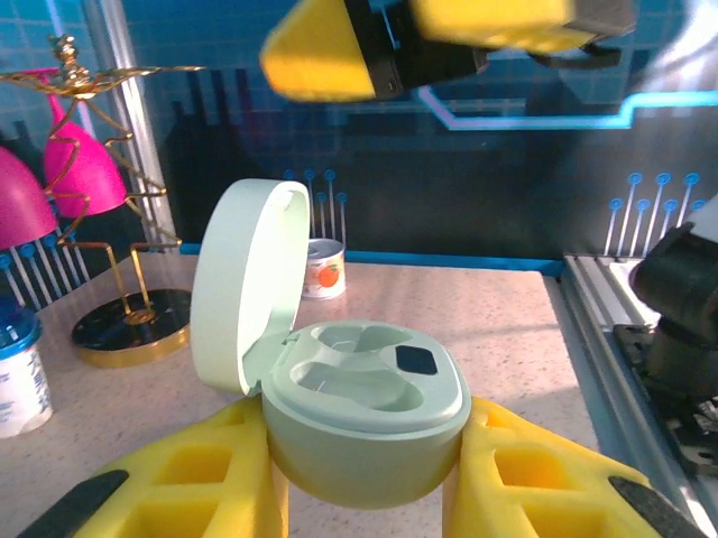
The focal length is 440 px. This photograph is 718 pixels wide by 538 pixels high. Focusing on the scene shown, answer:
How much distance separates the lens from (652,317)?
20.74 inches

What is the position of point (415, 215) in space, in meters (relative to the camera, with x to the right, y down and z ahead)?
(0.094, -0.087, 0.728)

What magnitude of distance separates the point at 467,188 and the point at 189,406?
0.501 m

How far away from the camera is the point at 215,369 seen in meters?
0.080

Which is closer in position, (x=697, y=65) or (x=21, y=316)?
(x=21, y=316)

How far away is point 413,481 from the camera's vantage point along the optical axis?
0.228 feet

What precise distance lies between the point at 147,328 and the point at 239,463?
1.693 ft

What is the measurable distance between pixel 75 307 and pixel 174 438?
2.196 feet

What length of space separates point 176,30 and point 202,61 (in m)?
0.058

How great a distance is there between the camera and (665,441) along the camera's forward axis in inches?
14.18

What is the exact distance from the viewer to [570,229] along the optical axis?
67.9cm

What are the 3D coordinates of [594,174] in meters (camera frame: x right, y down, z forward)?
(0.346, -0.139, 0.638)

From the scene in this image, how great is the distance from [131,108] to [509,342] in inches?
27.52

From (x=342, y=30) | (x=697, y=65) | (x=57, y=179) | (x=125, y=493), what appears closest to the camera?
(x=125, y=493)

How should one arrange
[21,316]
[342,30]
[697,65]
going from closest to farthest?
1. [342,30]
2. [21,316]
3. [697,65]

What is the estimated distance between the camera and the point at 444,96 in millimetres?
640

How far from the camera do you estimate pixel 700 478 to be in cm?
32.9

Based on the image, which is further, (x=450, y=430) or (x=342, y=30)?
(x=342, y=30)

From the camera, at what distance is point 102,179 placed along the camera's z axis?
546 millimetres

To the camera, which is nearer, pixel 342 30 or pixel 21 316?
pixel 342 30

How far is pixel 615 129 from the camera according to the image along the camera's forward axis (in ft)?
1.995

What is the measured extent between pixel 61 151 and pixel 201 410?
35.3cm

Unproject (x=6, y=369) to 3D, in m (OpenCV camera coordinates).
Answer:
(-0.300, 0.086, 0.368)
